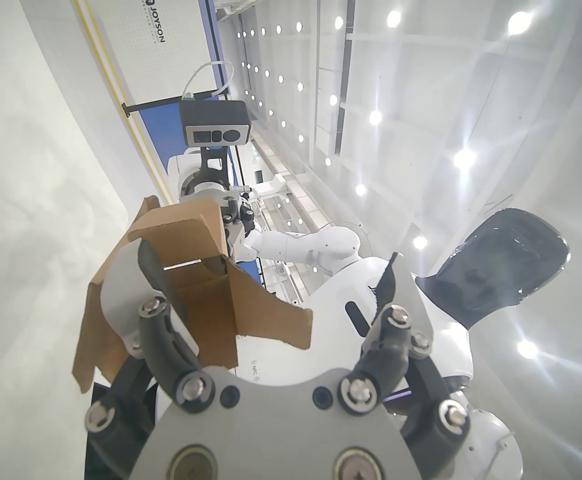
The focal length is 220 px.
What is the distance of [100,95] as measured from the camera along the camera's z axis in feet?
6.019

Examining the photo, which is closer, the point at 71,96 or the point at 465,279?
the point at 465,279

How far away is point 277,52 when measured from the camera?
5.877m

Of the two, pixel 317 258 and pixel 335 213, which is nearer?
pixel 317 258

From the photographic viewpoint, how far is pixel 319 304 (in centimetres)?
46.1

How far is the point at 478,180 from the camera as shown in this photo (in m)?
3.329

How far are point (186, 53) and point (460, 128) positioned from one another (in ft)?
13.472

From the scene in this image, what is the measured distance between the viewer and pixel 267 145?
7538 millimetres

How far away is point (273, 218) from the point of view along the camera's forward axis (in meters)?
6.942

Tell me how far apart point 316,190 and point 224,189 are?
6511 millimetres

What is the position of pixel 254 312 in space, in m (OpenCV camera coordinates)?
(-0.016, 0.047, 0.147)

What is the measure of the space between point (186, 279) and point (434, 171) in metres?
4.825

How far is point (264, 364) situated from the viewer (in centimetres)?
42.6

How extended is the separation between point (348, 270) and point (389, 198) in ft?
15.830

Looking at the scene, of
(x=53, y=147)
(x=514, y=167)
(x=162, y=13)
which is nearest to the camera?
(x=53, y=147)

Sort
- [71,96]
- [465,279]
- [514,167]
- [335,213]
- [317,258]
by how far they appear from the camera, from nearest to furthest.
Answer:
1. [465,279]
2. [317,258]
3. [71,96]
4. [514,167]
5. [335,213]

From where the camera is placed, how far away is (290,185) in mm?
7011

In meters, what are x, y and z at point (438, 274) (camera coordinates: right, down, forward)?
(0.368, 0.070, 0.488)

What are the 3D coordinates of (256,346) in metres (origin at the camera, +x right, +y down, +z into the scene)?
(-0.047, 0.219, 0.463)

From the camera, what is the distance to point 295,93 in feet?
19.847

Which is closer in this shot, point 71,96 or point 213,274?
point 213,274

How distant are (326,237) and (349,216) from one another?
553.5 centimetres

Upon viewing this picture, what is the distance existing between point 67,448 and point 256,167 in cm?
736.8
